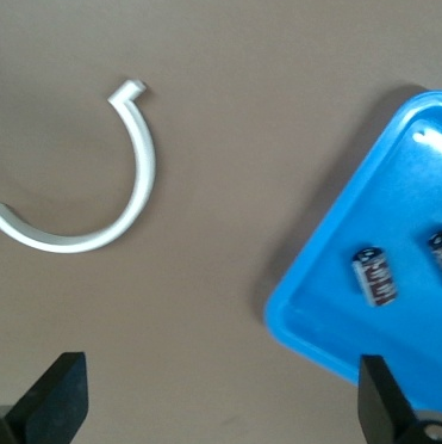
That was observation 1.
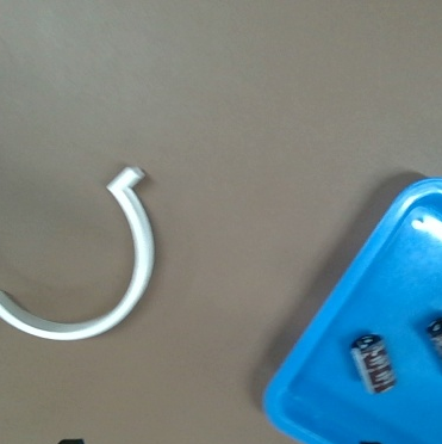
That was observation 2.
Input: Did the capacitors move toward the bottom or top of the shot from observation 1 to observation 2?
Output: Bottom.
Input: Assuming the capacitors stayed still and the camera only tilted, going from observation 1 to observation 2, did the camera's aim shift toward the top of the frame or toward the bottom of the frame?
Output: Toward the top of the frame.
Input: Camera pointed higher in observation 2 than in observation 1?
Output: Yes.
